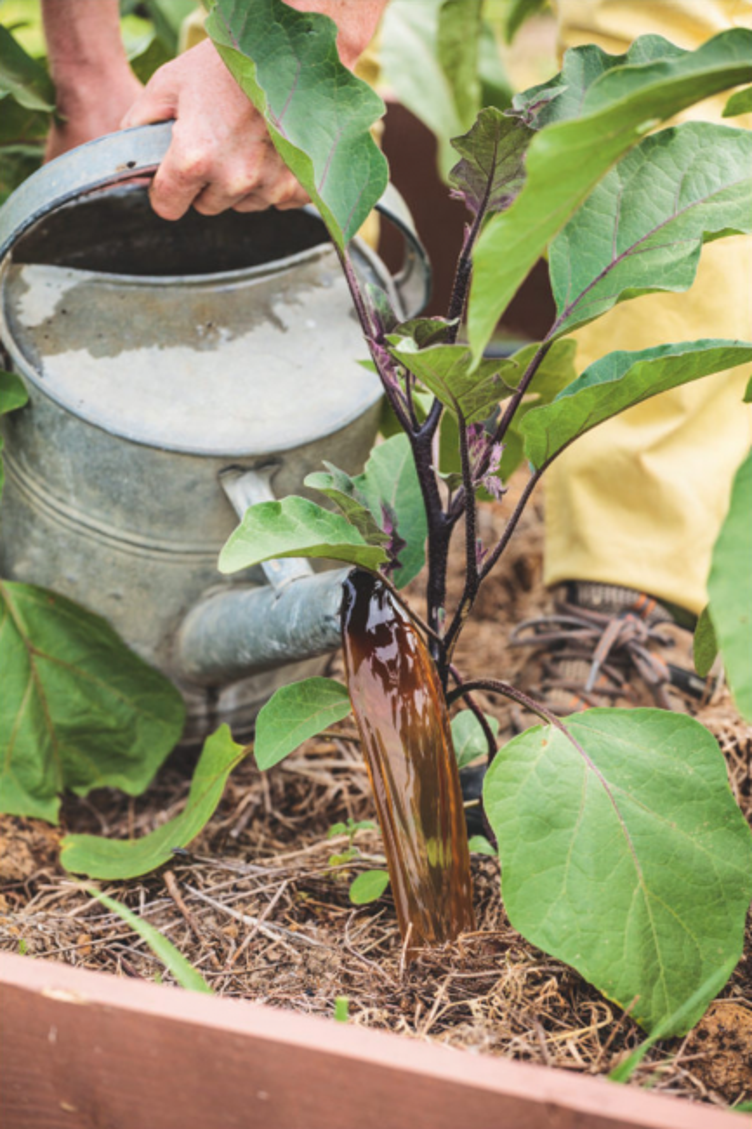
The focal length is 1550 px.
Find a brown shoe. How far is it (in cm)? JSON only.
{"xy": [608, 652], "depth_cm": 103.7}
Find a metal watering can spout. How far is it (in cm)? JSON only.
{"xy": [261, 608], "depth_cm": 87.0}
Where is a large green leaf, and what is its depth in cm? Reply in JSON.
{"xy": [165, 834], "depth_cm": 89.3}
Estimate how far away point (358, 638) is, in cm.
78.0
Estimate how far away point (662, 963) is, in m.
0.729
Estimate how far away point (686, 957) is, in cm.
73.1
